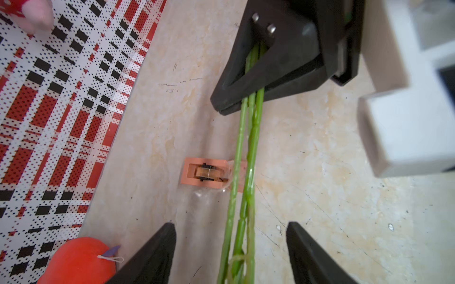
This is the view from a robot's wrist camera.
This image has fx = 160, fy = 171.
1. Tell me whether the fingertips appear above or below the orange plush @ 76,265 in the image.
above
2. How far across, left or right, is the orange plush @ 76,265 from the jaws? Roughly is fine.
26 centimetres left
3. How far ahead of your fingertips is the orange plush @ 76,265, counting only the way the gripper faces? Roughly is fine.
~9 centimetres
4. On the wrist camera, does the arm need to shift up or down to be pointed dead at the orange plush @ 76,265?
down
